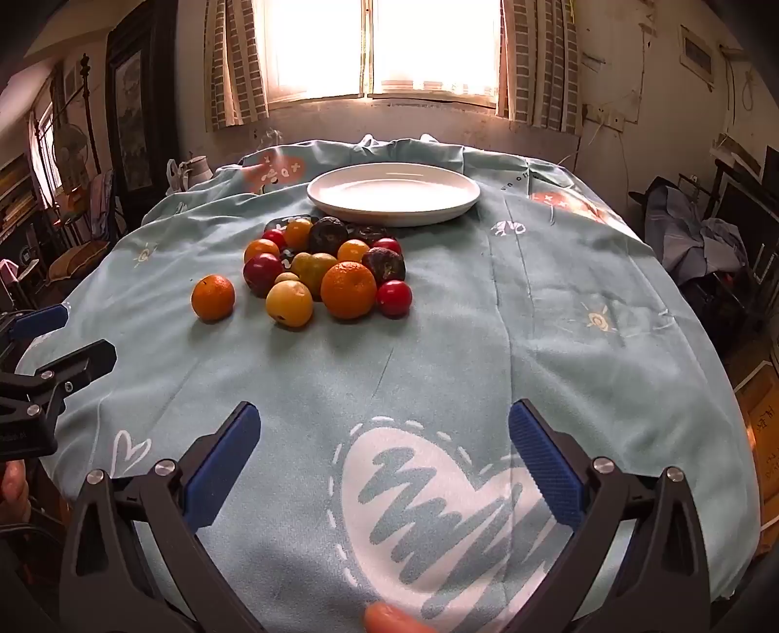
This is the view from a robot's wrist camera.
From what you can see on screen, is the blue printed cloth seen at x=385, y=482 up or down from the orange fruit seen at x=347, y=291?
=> down
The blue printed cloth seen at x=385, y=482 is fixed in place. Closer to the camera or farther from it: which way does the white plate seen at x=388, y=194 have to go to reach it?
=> closer
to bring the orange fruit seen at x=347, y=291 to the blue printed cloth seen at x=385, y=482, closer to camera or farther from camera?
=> closer
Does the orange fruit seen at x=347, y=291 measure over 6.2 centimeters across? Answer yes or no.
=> no
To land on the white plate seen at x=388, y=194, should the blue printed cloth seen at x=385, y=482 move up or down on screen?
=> up
